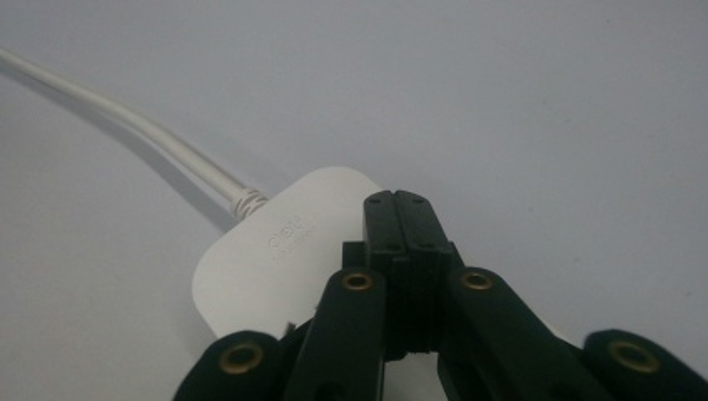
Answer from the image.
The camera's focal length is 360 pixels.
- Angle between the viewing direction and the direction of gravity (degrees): 32 degrees
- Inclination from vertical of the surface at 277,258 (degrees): 89 degrees
